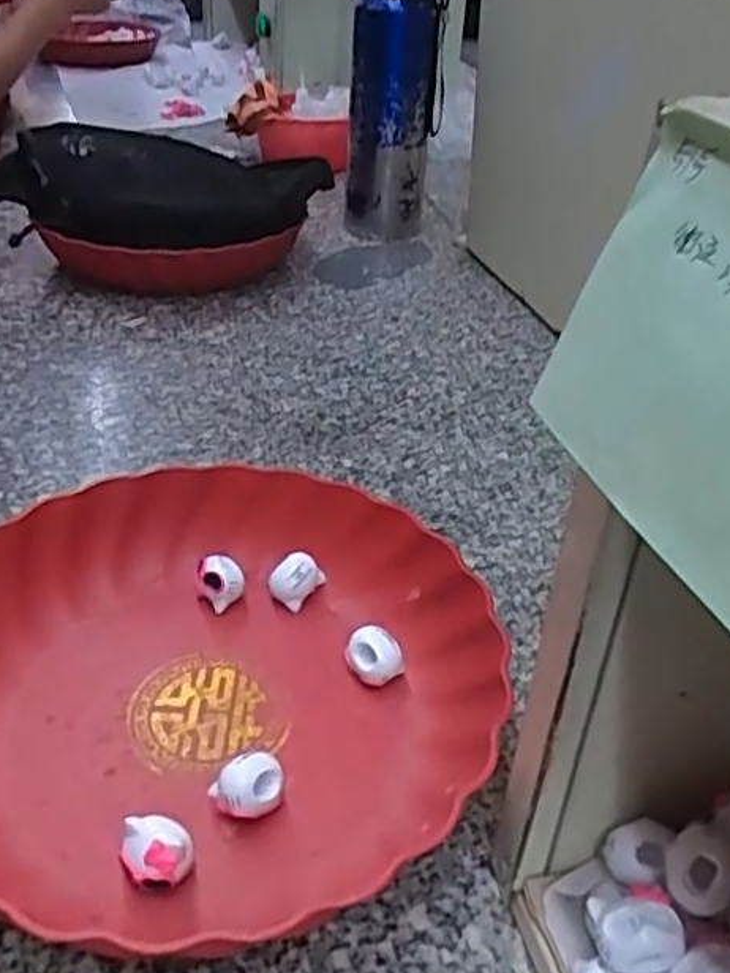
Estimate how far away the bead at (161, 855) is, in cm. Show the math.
Endpoints: (119, 850), (194, 850)
Real span ≈ 2.7 cm
Span in pixels = 194 - 119 = 75 px
Focal length ≈ 910 px
Depth = focal length × real span / span in pixels = 910 × 2.7 / 75 = 32.8 cm
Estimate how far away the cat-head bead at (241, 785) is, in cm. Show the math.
Endpoints: (208, 788), (284, 788)
Real span ≈ 2.9 cm
Span in pixels = 284 - 208 = 76 px
Depth = focal length × real span / span in pixels = 910 × 2.9 / 76 = 34.7 cm
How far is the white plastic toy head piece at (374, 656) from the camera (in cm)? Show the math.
Endpoints: (372, 624), (372, 688)
Real span ≈ 2.9 cm
Span in pixels = 688 - 624 = 64 px
Depth = focal length × real span / span in pixels = 910 × 2.9 / 64 = 41.2 cm
